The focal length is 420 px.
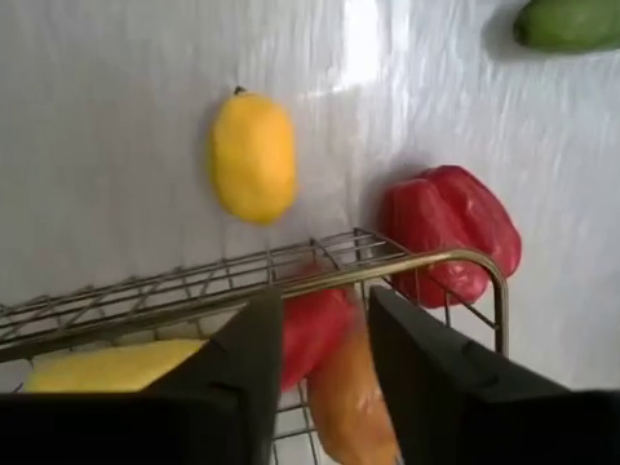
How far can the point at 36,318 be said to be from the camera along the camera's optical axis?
0.243 meters

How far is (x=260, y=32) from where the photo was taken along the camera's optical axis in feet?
0.752

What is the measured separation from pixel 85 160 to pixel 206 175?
2.79 inches

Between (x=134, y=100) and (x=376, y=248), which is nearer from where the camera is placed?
(x=134, y=100)

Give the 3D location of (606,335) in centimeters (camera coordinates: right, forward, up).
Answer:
(24.0, 35.2, -8.4)

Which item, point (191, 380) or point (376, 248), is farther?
point (376, 248)

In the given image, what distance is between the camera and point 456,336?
0.250 feet

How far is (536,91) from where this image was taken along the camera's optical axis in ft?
0.892

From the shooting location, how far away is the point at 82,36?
0.215 meters

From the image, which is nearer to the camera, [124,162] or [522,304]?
[124,162]

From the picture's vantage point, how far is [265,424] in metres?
0.075

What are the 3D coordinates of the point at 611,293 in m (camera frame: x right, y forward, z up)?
(0.235, 0.339, -0.048)

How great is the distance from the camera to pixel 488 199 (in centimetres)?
24.8

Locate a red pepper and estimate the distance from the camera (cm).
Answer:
(313, 339), 23.2 cm

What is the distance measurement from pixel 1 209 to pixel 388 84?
0.246 meters

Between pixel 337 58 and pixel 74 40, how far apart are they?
0.145 m

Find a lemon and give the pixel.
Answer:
(253, 156)

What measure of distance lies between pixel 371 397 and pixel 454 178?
0.134m

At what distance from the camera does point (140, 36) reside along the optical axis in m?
0.220
